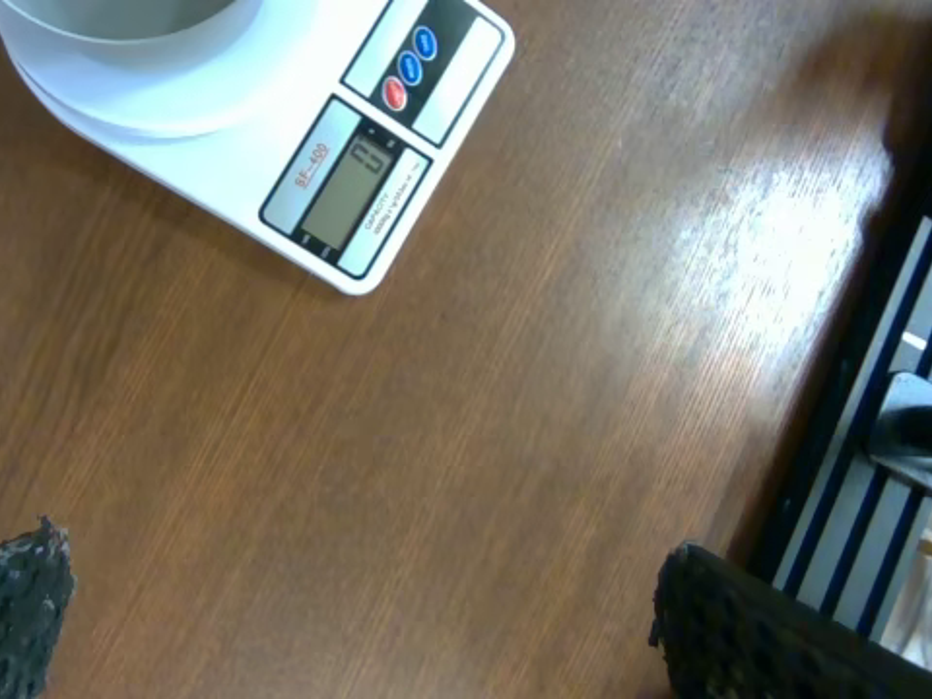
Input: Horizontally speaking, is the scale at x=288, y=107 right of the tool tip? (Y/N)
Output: N
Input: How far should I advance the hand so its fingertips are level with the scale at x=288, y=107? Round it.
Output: 23 centimeters
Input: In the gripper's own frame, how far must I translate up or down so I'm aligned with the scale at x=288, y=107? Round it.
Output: up 5 centimeters
